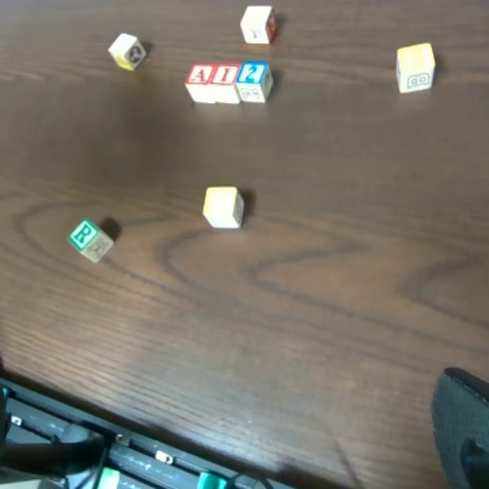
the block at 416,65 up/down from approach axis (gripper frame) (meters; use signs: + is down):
-0.051
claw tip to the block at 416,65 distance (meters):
0.424
